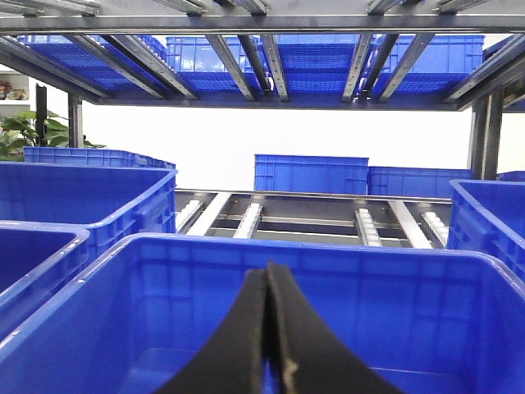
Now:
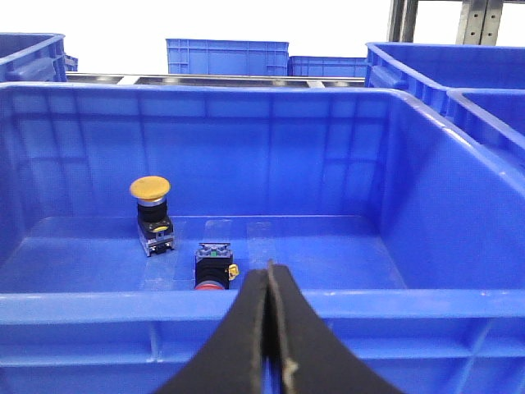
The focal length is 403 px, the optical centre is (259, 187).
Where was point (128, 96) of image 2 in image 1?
[233, 249]
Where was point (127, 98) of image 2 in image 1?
[232, 250]
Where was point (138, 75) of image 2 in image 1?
[230, 192]
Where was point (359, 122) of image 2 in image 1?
[450, 282]
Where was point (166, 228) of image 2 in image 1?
hidden
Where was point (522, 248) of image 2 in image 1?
out of view
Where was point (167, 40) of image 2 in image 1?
[256, 155]
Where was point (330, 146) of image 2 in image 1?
[420, 303]
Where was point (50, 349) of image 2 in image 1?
out of view
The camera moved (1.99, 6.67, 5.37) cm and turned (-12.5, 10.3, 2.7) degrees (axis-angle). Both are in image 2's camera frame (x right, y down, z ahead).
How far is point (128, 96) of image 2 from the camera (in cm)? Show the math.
Same point in image 1: (233, 249)
Lens distortion: small
Without the rotation = (233, 249) rotated by (12.5, -10.3, -2.7) degrees = (160, 164)
Disparity in y = 164 - 96 = 68 px
Pixels from centre = 164 - 187 = -23 px
Depth = (focal length * move down - pixels from centre * move ahead) / disparity = (403 * 6.67 - (-23) * 5.37) / 68 = (2688.01 - (-123.51)) / 68 = 2811.52 / 68 = 41.3 cm
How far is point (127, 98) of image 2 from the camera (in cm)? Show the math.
Same point in image 1: (232, 250)
Lens distortion: small
Without the rotation = (232, 250) rotated by (12.5, -10.3, -2.7) degrees = (159, 165)
Disparity in y = 165 - 98 = 67 px
Pixels from centre = 165 - 187 = -22 px
Depth = (focal length * move down - pixels from centre * move ahead) / disparity = (403 * 6.67 - (-22) * 5.37) / 67 = (2688.01 - (-118.14)) / 67 = 2806.15 / 67 = 41.9 cm
